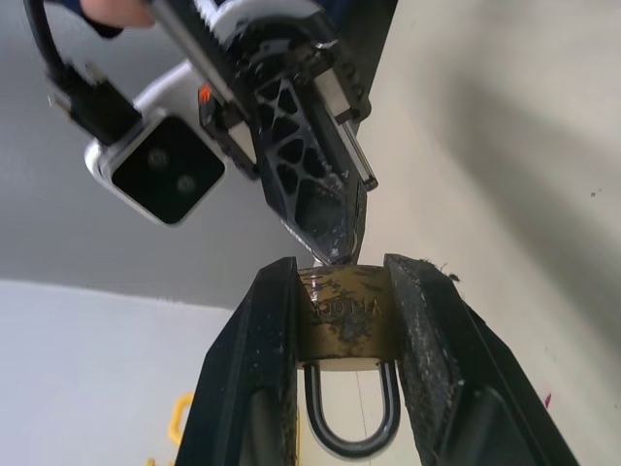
1. Okay, the spot at pixel (543, 215) versus the spot at pixel (487, 338): which one's closer to the camera?
the spot at pixel (487, 338)
2. Point to a brass padlock. Don't guess: give "missing" if it isn't shown.
(346, 317)
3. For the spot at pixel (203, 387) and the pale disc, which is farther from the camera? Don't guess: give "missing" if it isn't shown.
missing
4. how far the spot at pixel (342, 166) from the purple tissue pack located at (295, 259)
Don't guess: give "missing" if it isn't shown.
missing
